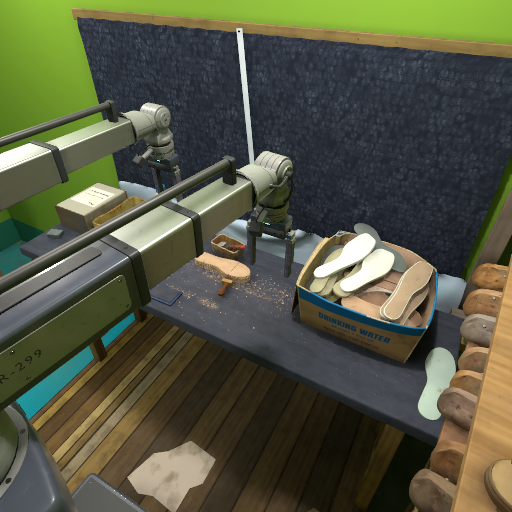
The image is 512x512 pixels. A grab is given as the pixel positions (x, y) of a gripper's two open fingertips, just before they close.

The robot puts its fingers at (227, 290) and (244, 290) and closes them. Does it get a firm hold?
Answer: No

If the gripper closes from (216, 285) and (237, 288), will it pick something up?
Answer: Yes

